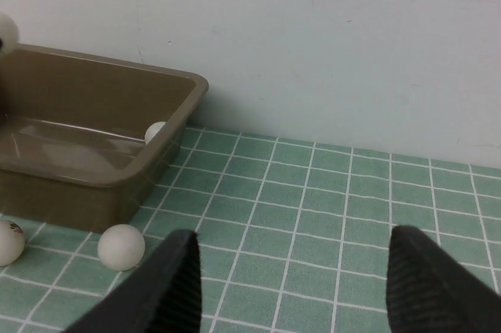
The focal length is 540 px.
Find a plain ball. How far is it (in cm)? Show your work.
Position in the image: (120, 242)
Opposite edges: (97, 247), (144, 247)
Size in the image = 144 - 97 = 47 px
Actual size ≈ 4.0 cm
Distance = focal length × actual size / size in the image = 540 × 4.0 / 47 = 46.0 cm
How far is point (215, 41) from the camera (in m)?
0.652
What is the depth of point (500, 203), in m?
0.610
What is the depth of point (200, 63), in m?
0.670
